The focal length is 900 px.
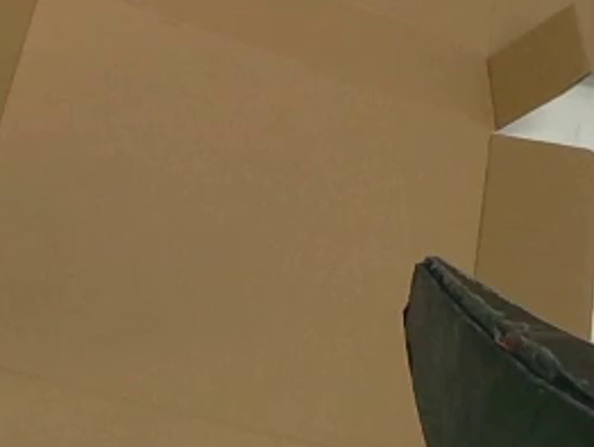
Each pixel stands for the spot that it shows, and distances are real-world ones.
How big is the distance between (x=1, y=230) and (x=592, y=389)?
1.106ft

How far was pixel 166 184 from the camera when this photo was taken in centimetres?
42.7

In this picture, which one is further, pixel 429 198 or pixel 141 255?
pixel 429 198

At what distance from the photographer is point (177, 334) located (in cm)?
40.9

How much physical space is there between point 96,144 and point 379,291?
0.520 feet

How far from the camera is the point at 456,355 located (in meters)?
0.124

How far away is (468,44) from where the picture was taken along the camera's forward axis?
52.4cm

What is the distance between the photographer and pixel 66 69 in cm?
42.2

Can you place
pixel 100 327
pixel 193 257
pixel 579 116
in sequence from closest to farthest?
pixel 100 327 → pixel 193 257 → pixel 579 116

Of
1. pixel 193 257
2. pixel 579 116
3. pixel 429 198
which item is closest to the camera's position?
pixel 193 257

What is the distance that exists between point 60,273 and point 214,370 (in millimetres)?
83

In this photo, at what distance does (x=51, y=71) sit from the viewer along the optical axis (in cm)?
41.9

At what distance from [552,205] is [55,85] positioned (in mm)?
257

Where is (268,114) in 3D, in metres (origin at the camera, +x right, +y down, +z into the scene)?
(-0.015, -0.056, 0.460)

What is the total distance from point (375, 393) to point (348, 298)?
1.85 inches

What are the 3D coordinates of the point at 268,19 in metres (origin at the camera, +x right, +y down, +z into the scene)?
(-0.016, -0.110, 0.476)

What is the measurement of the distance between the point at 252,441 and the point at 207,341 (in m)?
0.049

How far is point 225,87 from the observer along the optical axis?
1.490 ft

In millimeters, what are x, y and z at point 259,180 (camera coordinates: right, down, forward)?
(-19, -22, 447)

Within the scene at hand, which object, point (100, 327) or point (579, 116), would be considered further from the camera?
point (579, 116)

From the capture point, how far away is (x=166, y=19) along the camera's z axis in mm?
452

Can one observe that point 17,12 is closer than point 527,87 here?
Yes

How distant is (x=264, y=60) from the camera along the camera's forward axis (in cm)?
46.8
